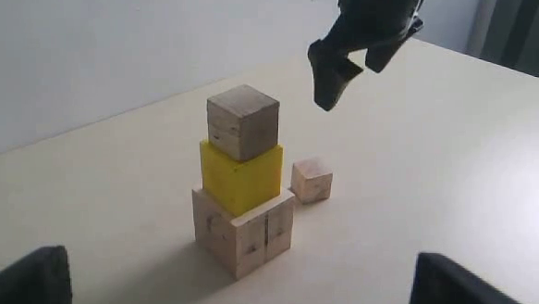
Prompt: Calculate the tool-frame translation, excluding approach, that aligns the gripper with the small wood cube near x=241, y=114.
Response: Left by 0.1 centimeters and down by 3.1 centimeters.

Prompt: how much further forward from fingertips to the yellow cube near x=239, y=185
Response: Roughly 29.5 centimeters.

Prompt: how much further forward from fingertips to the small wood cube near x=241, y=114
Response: Roughly 29.1 centimeters.

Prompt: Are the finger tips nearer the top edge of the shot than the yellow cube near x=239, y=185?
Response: No.

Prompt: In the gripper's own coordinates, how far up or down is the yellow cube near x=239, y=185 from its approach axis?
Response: Down by 10.1 centimeters.

